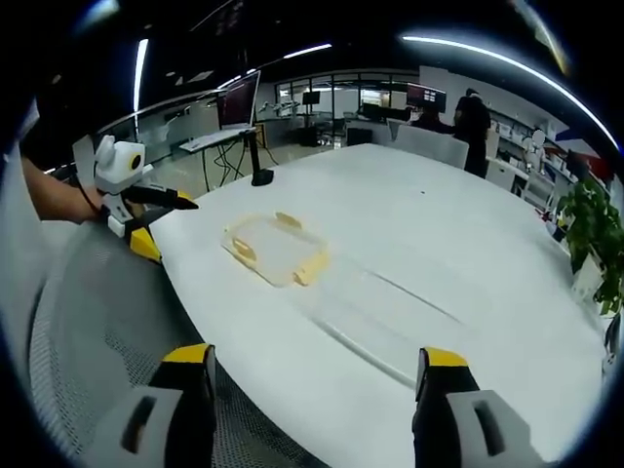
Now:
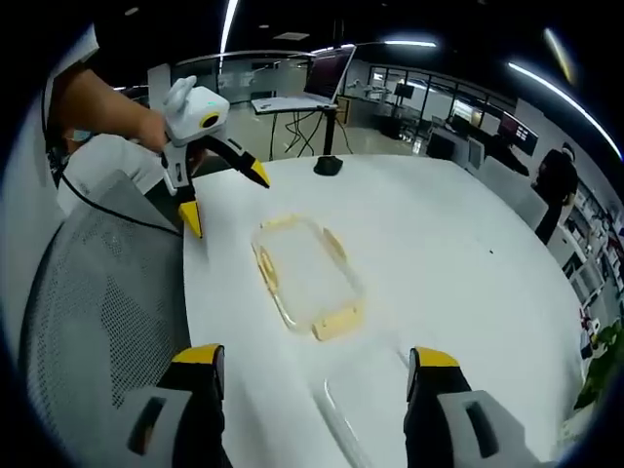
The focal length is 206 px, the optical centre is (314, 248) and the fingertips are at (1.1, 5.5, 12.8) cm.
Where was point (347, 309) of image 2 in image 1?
[315, 254]
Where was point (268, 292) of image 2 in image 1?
[249, 270]
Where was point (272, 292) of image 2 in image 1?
[252, 268]
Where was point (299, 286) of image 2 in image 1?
[272, 257]
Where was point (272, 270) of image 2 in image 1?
[248, 249]
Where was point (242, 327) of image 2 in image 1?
[236, 300]
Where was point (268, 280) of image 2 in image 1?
[246, 260]
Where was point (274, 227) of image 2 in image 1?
[236, 228]
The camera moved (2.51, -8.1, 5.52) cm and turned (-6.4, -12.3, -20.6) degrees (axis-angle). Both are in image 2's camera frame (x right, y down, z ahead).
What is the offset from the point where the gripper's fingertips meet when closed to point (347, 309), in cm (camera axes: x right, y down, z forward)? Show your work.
Same point in image 1: (315, 254)
Lens distortion: small
Corrected for the turn = (315, 254) rotated by (6.4, 12.3, 20.6) degrees = (361, 239)
Disparity in y = 239 - 309 = -70 px
Pixels from centre = 239 - 248 = -9 px
Depth = (focal length · move down - pixels from centre · move ahead) / disparity = (206 · (-8.1) - (-9) · 5.52) / (-70) = (-1668.6 - (-49.68)) / (-70) = -1618.92 / (-70) = 23.1 cm
Right of the camera ≈ 3.9 cm
Down from the camera ≈ 7.1 cm
From the fingertips = (right, down, depth) - fingertips = (3.9, 7.1, 23.1) - (1.1, 5.5, 12.8) = (2.8, 1.6, 10.3) cm
Between the fingers? no
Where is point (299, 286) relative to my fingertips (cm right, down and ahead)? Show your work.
Same point in image 1: (272, 257)
Lens distortion: small
Corrected for the turn = (272, 257) rotated by (6.4, 12.3, 20.6) degrees = (319, 227)
Disparity in y = 227 - 286 = -59 px
Pixels from centre = 227 - 248 = -21 px
Depth = (focal length · move down - pixels from centre · move ahead) / disparity = (206 · (-8.1) - (-21) · 5.52) / (-59) = (-1668.6 - (-115.92)) / (-59) = -1552.68 / (-59) = 26.3 cm
Right of the camera = (x - centre x) · depth / focal length = (299 - 314) · 26.3 / 206 = -1.9 cm
Down from the camera = (y - centre y) · depth / focal length = (286 - 248) · 26.3 / 206 = 4.9 cm
From the fingertips = (right, down, depth) - fingertips = (-1.9, 4.9, 26.3) - (1.1, 5.5, 12.8) = (-3.0, -0.6, 13.5) cm
Between the fingers? no
